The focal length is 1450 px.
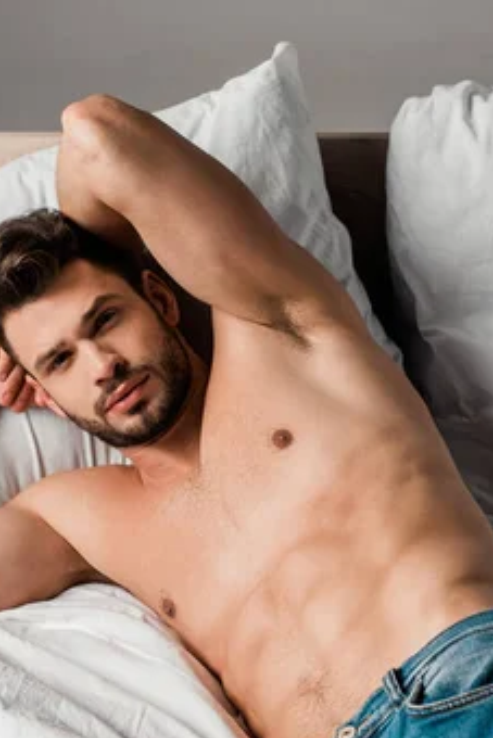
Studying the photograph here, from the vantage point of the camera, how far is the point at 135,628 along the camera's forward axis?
4.98 ft

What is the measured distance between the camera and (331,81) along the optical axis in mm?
2318

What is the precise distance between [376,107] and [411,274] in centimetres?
63

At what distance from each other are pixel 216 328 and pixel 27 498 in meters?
0.30

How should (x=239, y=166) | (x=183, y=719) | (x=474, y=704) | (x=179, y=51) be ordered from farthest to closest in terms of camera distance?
1. (x=179, y=51)
2. (x=239, y=166)
3. (x=183, y=719)
4. (x=474, y=704)

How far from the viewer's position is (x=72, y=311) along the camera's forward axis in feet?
4.99

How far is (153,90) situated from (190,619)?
1.07 m

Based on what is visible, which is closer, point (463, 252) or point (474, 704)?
point (474, 704)

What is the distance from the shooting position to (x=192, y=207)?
1.47 m

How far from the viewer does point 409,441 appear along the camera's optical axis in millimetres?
1451

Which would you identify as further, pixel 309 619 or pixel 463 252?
pixel 463 252

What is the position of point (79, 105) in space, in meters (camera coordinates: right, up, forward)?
(-0.18, 0.28, 1.52)

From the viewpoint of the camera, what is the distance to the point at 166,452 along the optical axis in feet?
5.14

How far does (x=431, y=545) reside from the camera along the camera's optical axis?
137cm

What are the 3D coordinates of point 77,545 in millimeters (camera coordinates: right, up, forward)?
(-189, -198, 1619)

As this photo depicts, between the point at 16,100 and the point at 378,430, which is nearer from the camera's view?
the point at 378,430

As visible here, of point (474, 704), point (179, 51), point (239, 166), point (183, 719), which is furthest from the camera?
point (179, 51)

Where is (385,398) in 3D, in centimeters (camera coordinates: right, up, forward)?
(14, -3, 147)

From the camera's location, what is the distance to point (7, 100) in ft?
7.58

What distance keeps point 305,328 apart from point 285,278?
0.19ft

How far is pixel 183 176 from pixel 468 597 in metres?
0.51

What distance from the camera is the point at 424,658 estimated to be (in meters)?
1.25

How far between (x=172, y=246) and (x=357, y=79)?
0.93 meters
